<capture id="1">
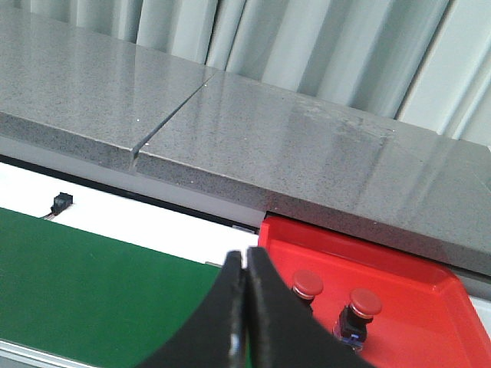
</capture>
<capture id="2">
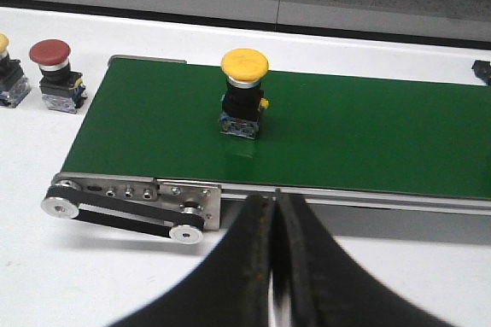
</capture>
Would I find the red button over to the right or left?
left
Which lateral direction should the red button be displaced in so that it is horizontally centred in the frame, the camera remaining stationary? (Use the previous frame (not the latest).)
left
